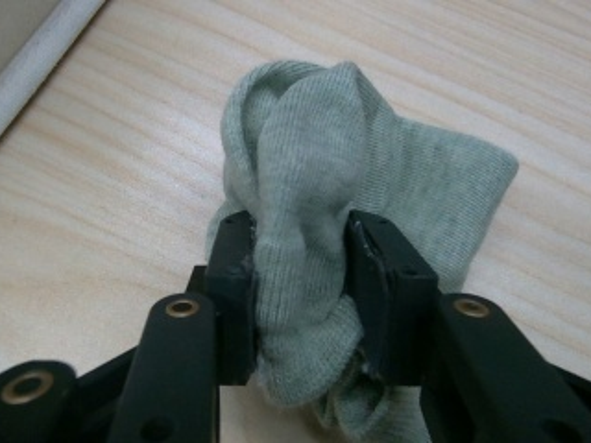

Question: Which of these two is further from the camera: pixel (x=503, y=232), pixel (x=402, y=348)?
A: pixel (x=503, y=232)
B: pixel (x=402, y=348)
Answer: A: pixel (x=503, y=232)

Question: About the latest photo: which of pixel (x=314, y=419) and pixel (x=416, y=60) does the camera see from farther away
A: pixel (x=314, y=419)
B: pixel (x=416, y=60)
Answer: B: pixel (x=416, y=60)

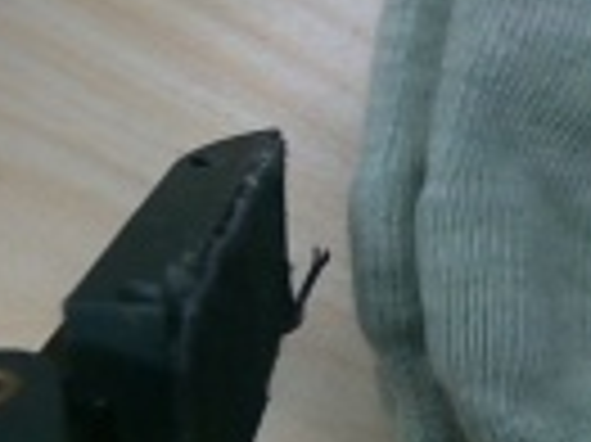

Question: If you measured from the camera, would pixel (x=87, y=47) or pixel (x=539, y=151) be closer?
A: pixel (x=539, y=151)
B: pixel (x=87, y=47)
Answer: A: pixel (x=539, y=151)

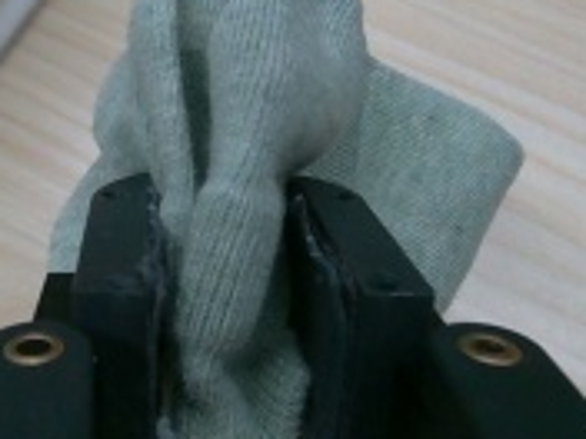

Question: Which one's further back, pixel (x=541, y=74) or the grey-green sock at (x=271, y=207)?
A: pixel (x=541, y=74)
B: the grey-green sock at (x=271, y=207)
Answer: A: pixel (x=541, y=74)

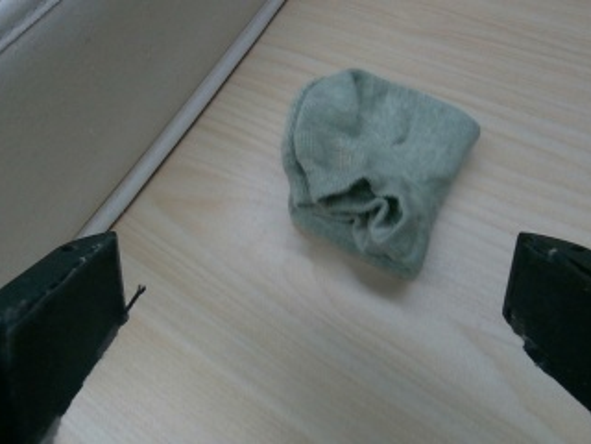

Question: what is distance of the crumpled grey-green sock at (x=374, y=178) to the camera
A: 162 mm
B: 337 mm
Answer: A: 162 mm

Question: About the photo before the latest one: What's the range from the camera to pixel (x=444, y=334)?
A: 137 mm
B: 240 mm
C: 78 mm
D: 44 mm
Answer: C: 78 mm

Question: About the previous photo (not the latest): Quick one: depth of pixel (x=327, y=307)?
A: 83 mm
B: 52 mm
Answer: A: 83 mm

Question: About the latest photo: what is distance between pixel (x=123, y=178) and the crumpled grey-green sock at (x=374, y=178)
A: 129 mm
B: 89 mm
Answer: A: 129 mm

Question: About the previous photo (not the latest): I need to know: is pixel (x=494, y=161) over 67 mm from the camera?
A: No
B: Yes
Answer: B: Yes

